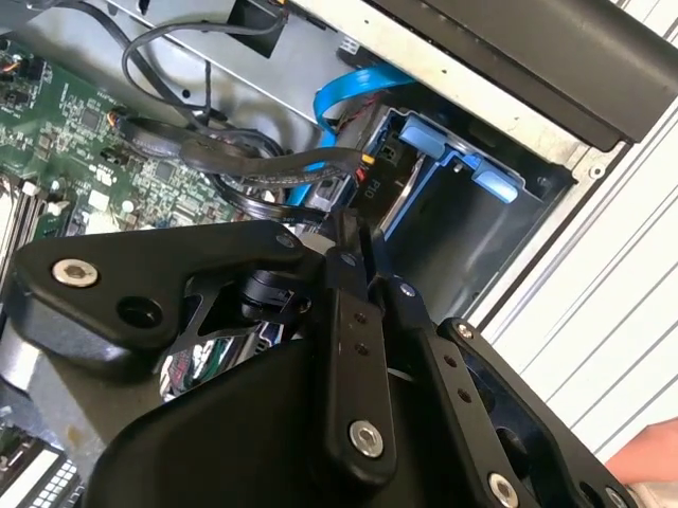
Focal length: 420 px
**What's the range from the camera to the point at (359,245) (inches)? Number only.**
5.4

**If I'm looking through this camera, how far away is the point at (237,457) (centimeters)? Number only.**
6.1

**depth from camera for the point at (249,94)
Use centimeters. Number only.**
29.1

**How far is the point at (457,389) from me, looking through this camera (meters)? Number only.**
0.083

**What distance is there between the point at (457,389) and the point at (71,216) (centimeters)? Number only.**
33.0

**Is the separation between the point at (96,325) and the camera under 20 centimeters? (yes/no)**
Yes

